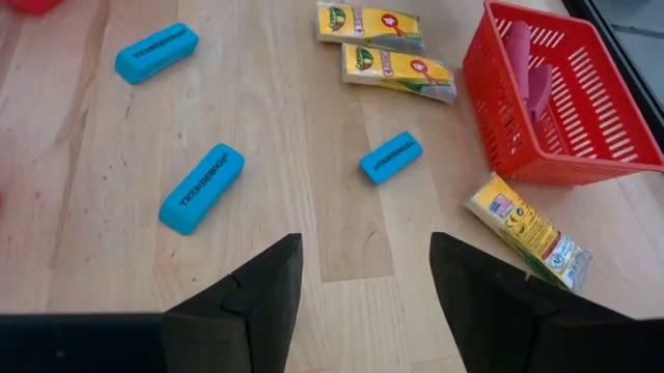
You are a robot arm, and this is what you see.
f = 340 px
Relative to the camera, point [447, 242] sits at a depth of 10 cm.
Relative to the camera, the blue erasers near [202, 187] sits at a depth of 20 cm.
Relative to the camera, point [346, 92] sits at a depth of 27 cm.
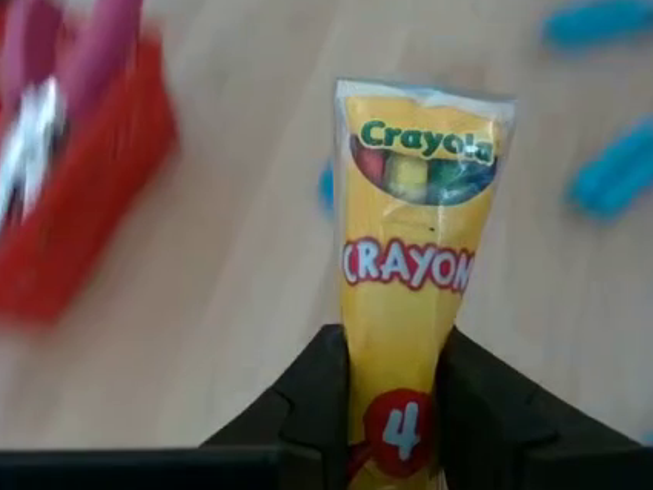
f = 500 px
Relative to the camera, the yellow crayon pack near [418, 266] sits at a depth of 8 cm.
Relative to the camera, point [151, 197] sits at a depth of 25 cm.
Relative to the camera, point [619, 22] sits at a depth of 24 cm.
